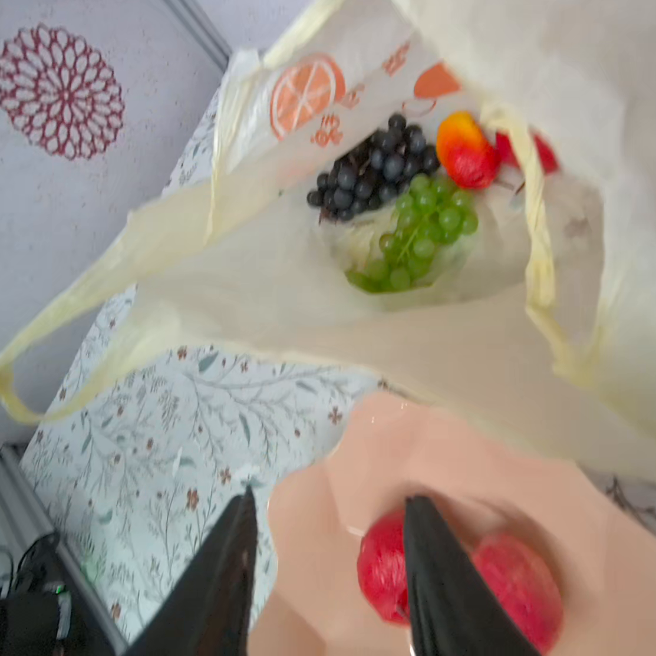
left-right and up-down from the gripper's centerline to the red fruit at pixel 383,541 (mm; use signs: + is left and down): -34, 161
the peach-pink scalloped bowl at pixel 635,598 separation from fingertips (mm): 210
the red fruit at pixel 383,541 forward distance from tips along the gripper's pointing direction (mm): 101
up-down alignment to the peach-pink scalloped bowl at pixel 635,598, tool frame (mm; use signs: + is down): 131
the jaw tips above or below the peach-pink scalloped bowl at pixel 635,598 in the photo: above
